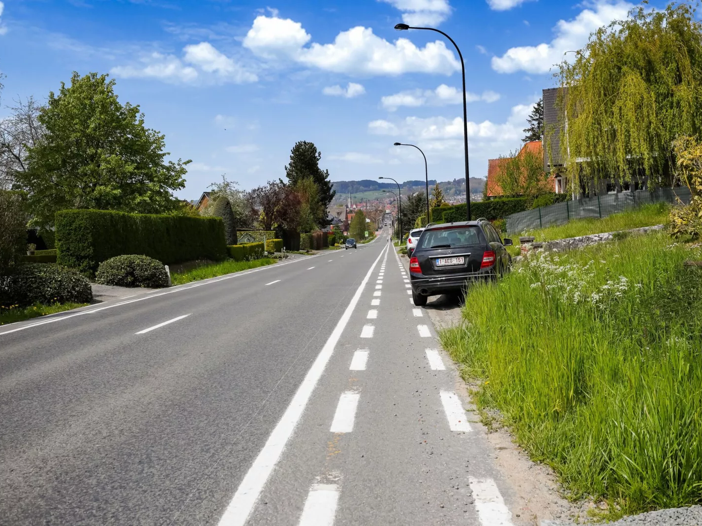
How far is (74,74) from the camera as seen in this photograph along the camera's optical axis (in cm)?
4154

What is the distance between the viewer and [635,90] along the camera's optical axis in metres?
22.7

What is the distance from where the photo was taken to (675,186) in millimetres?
24814

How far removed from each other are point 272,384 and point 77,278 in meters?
12.4

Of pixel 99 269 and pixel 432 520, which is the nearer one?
pixel 432 520

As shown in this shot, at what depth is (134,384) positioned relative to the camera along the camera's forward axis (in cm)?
610

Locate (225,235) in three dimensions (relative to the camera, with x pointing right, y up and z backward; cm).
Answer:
(-784, 173, -3784)

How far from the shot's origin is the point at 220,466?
3763 millimetres

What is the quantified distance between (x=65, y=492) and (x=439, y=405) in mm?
2822

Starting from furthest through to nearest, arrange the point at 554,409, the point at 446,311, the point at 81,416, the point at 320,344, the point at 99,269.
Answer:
the point at 99,269 > the point at 446,311 > the point at 320,344 > the point at 81,416 > the point at 554,409

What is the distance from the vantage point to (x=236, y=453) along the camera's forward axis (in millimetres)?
3981

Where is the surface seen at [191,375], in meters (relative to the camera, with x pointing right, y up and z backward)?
(-1.70, -1.20, -6.45)

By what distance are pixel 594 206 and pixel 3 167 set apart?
42550 millimetres

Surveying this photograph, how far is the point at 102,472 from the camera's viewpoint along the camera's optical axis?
376 cm

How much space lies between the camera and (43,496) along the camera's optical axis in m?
3.41

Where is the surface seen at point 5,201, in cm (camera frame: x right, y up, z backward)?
(-828, 148, -1458)

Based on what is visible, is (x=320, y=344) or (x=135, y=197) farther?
(x=135, y=197)

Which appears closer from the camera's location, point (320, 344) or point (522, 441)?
point (522, 441)

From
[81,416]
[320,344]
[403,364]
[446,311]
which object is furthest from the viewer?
[446,311]

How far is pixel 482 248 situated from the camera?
11.5 m

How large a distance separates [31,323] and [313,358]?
7870mm

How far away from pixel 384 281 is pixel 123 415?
1415 centimetres

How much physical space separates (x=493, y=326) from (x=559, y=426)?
10.6 feet
